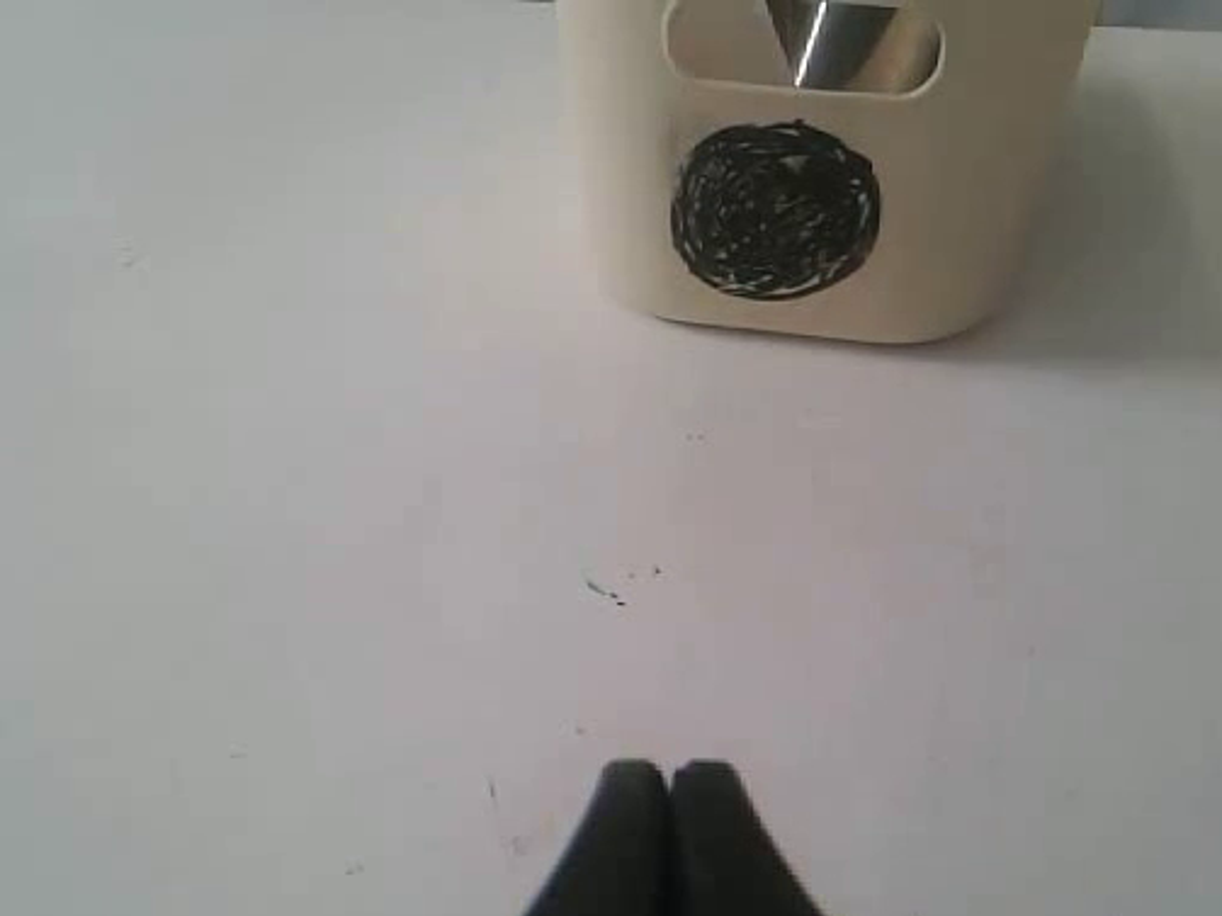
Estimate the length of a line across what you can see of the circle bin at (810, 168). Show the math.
Real size ≈ 14.8 cm
Edges: (581, 171), (1043, 171)
Size in the image = 1043 − 581 = 462 px
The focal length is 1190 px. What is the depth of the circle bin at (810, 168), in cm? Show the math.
Depth = focal length × real size / size in the image = 1190 × 14.8 / 462 = 38.1 cm
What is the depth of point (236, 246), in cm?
47.3
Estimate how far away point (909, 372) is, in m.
0.415
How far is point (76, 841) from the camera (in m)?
0.271
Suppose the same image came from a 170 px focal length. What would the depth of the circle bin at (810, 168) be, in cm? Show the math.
Depth = focal length × real size / size in the image = 170 × 14.8 / 462 = 5.4 cm
